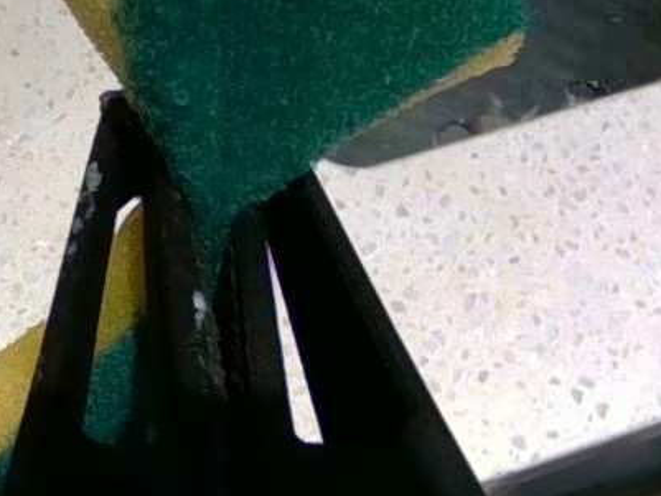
depth of the spot at pixel (404, 269)
A. 180.4 centimetres
B. 32.6 centimetres
C. 57.7 centimetres
D. 102.0 centimetres
Answer: B. 32.6 centimetres
Where along the depth axis is the spot at pixel (48, 150), counting from the camera?
A. 15.1 centimetres
B. 30.5 centimetres
Answer: B. 30.5 centimetres
Estimate the distance that separates the spot at pixel (48, 150) and the spot at pixel (10, 170).
Answer: 1.2 centimetres
Need depth of the spot at pixel (10, 170) from the camera.
A. 30.1 centimetres
B. 18.9 centimetres
Answer: A. 30.1 centimetres
Depth estimate for the spot at pixel (607, 328), please.
A. 33.2 centimetres
B. 48.6 centimetres
Answer: A. 33.2 centimetres
